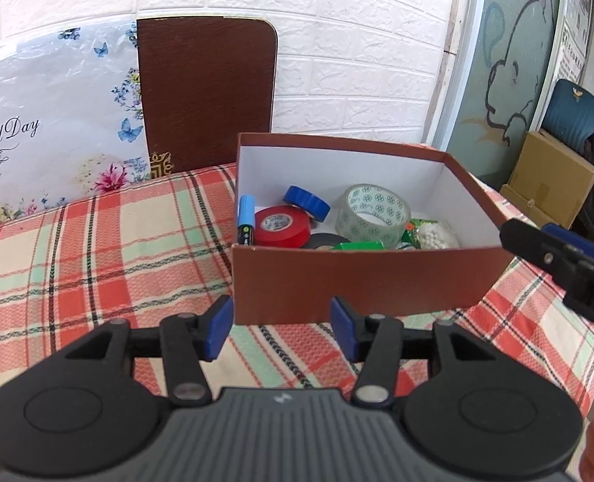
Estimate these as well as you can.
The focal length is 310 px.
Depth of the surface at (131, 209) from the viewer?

Estimated at 35.3cm.

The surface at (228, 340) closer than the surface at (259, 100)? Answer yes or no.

yes

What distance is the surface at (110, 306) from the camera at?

Maybe 25.1cm.

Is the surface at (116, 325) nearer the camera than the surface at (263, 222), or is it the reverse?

The surface at (116, 325) is closer to the camera.

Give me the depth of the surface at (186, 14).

Roughly 31.6cm.

